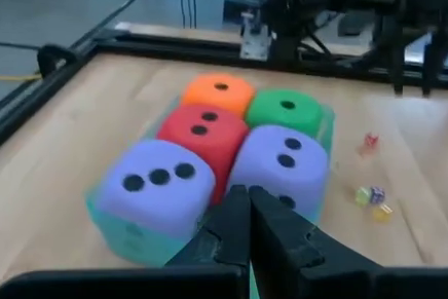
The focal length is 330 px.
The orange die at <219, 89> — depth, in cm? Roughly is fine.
40 cm
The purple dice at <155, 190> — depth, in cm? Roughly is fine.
26 cm
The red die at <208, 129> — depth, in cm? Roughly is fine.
32 cm
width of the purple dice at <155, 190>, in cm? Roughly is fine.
8 cm
